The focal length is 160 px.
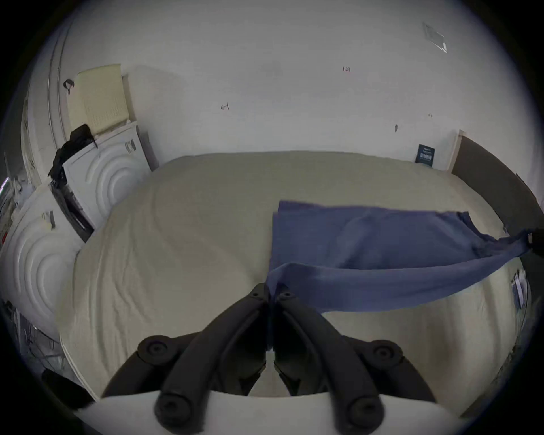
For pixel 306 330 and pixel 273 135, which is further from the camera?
pixel 273 135

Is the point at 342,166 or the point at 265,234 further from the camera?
the point at 342,166

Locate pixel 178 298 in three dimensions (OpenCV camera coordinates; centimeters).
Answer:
(-16.9, 14.6, 23.6)

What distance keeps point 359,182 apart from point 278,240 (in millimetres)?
381

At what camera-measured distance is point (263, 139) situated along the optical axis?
0.817 m

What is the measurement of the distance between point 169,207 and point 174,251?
0.206 meters

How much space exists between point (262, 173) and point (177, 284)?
1.511ft

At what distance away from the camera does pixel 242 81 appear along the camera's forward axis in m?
0.609

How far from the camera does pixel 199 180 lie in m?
0.577

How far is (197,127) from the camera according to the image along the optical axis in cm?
78.3

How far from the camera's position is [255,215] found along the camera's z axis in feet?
1.291

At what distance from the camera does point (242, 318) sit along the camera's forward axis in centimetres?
6.8

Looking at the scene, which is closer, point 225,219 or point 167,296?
point 167,296

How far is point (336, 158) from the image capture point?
0.688m

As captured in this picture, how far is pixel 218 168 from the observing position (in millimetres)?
657

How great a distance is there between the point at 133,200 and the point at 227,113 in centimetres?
64.3

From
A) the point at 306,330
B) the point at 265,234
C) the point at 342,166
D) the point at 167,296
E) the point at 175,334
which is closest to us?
the point at 306,330

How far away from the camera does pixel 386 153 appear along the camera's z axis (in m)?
0.760

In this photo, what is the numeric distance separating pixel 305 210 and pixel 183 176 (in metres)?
0.566

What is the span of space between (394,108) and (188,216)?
3.616 ft

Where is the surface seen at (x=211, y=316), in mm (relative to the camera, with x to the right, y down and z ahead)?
(-98, 158, 215)

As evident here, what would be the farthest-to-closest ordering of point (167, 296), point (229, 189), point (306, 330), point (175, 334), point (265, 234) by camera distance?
1. point (229, 189)
2. point (265, 234)
3. point (167, 296)
4. point (175, 334)
5. point (306, 330)

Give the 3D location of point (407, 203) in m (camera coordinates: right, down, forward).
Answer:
(0.431, -0.047, 0.393)
